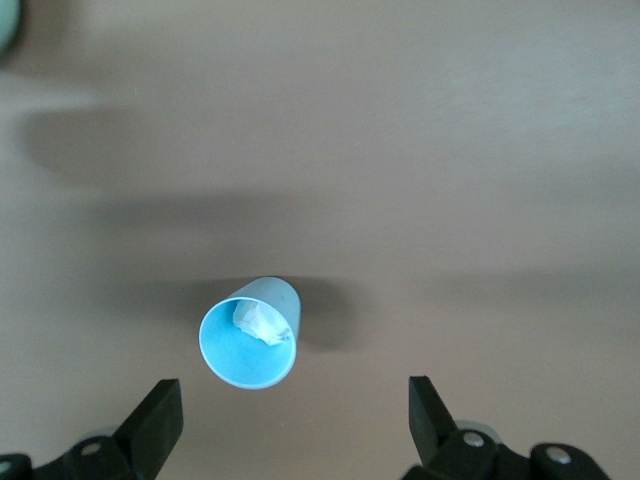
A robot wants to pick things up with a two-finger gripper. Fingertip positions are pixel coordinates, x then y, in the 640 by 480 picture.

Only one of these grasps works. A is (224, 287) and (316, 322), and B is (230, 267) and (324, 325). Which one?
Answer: A

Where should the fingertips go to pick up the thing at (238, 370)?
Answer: [[232, 278], [313, 329]]

